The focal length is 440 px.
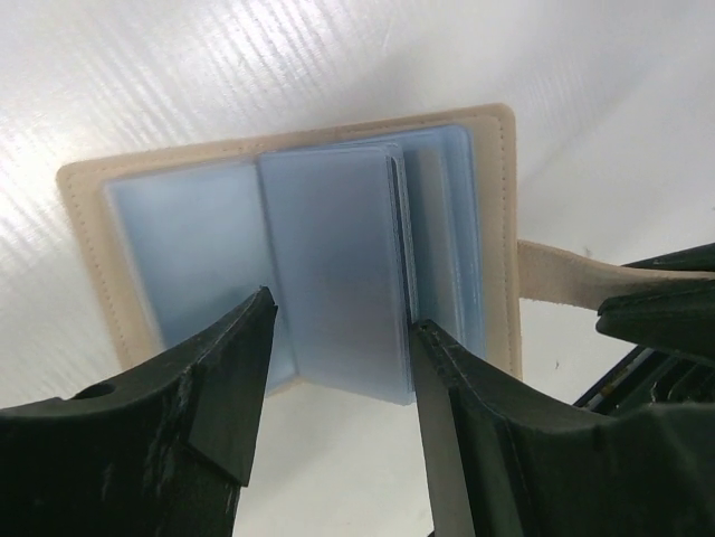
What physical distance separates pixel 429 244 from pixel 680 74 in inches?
8.23

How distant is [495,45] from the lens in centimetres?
18.9

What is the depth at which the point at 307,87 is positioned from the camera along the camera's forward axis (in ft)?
0.536

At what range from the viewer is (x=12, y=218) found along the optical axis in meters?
0.138

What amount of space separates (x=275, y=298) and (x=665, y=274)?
5.05 inches

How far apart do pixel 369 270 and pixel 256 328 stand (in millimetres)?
40

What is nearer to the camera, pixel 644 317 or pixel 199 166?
pixel 644 317

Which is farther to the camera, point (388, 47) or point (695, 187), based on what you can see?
point (695, 187)

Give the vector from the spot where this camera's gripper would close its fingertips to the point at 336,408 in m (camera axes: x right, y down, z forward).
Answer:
(-0.005, 0.044, 0.053)

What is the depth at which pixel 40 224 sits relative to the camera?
0.141m

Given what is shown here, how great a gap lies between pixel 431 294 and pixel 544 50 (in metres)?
0.138

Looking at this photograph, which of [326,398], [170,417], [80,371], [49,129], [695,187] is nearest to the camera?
[170,417]

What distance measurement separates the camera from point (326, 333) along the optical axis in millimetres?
164

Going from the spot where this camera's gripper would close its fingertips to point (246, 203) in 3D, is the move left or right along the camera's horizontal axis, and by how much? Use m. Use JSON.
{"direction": "left", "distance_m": 0.036}

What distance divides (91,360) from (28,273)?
0.037 m

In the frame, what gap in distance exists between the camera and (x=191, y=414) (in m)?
0.079

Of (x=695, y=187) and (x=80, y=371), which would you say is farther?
(x=695, y=187)

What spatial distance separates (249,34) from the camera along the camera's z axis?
0.152 m

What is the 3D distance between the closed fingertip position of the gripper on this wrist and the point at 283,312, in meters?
0.036

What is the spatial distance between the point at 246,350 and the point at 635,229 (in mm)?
240

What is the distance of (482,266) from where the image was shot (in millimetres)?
140

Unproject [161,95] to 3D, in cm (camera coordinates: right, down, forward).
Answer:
(-6.7, -6.0, 14.6)

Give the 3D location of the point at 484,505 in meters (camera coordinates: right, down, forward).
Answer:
(0.019, 0.036, 0.067)

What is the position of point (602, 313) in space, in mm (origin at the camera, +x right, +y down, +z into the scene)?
(67, 11, 120)

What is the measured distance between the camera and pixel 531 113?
0.674 feet

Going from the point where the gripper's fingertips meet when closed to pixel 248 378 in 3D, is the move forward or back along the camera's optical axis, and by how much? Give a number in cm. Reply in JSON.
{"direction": "back", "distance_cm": 3.2}

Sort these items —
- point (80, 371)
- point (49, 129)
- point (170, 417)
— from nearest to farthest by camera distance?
point (170, 417)
point (49, 129)
point (80, 371)
